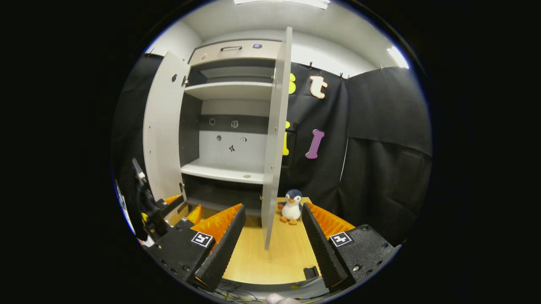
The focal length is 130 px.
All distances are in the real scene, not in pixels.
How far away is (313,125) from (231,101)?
708 mm

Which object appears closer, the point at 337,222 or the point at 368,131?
the point at 337,222

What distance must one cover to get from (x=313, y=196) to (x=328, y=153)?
20.61 inches

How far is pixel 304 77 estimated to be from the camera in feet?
2.859

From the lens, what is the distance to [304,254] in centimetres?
42.8

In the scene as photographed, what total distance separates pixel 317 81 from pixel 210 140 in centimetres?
108.6

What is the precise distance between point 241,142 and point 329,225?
0.742 m

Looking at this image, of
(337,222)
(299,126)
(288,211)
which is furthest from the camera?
(299,126)

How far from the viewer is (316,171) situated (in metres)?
1.165

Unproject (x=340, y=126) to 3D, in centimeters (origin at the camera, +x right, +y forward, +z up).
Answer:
(65.5, 102.3, 38.6)

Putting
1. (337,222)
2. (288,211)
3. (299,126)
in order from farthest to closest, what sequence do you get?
(299,126)
(288,211)
(337,222)

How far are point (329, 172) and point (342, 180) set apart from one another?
0.193 m

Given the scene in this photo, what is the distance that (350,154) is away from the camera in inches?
41.26

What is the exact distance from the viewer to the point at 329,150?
1.096m

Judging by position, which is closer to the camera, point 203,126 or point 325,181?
point 203,126

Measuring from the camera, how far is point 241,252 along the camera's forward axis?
42.6 centimetres

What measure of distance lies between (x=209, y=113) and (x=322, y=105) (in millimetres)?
932

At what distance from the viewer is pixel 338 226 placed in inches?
3.37

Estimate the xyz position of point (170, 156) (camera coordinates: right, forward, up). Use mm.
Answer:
(-514, 498, 31)

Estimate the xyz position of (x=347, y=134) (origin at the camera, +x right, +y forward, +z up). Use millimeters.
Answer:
(748, 1047, 306)

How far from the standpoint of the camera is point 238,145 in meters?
0.774

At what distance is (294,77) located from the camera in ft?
2.858
